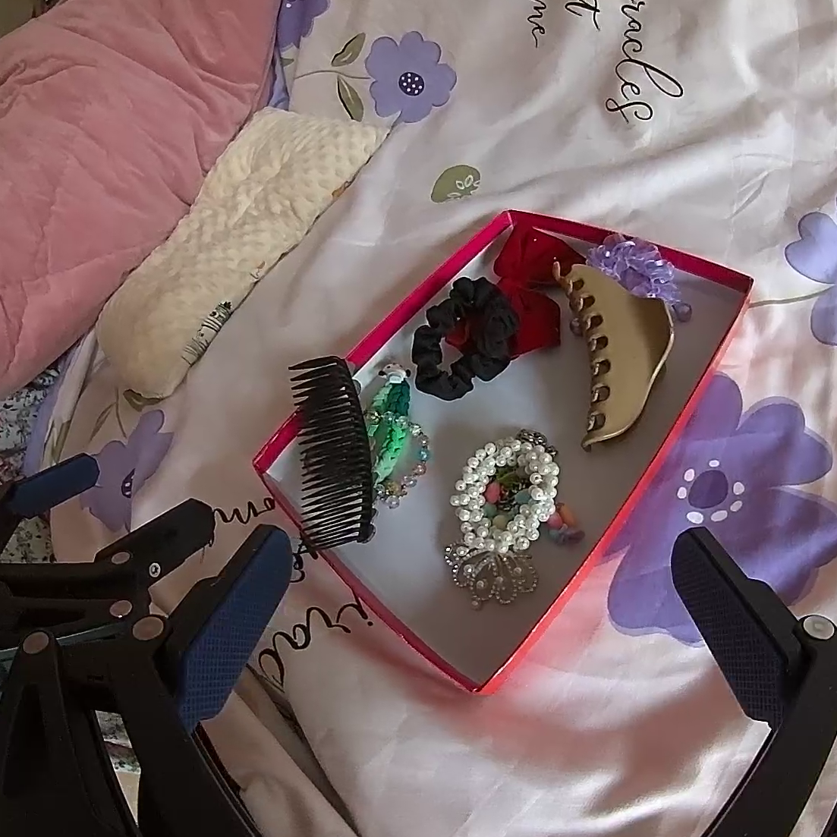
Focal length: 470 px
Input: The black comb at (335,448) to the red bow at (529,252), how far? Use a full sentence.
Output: Measured point to point, the black comb at (335,448) and the red bow at (529,252) are 8.0 inches apart.
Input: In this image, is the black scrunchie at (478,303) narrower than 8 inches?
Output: Yes.
